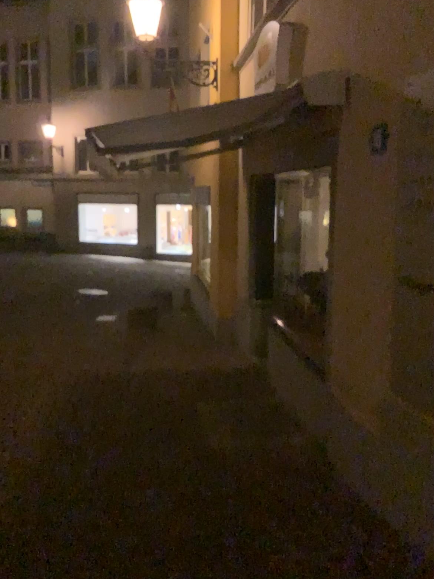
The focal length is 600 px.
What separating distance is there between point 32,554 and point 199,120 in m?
2.96

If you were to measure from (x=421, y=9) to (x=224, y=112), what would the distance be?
1.74 metres

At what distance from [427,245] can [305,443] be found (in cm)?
204

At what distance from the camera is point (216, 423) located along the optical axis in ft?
15.4

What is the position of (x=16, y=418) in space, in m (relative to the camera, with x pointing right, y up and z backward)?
(-1.55, -0.99, -4.66)

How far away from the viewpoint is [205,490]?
3614 mm

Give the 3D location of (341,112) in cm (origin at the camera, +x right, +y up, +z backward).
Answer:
(77, 110, -366)

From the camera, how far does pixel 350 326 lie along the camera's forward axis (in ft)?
12.3

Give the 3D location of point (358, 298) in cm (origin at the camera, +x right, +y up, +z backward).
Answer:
(87, -5, -367)

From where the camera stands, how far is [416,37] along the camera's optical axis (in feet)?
9.18

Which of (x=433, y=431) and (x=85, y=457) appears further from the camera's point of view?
(x=85, y=457)

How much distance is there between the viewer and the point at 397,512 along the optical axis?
313 centimetres

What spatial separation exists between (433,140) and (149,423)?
10.0 ft

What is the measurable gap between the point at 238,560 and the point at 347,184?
2.20 m

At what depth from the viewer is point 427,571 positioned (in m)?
2.70

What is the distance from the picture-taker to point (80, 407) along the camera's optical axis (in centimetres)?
498

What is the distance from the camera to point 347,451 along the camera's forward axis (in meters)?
3.79

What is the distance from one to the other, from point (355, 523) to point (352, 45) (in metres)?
2.70

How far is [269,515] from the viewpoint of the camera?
3.31 metres
